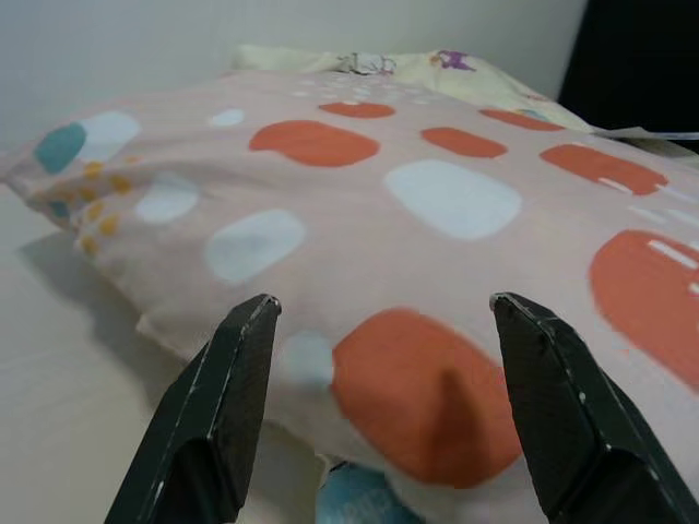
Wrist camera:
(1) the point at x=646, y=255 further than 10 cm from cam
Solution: Yes.
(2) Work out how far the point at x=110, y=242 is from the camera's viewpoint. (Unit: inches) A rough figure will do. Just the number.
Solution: 9
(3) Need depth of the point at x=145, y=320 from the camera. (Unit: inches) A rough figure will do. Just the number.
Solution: 8
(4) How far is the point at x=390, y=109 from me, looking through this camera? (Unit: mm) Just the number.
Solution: 301
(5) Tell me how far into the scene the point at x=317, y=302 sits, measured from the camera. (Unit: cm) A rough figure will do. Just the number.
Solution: 15
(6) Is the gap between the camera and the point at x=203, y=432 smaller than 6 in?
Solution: Yes.
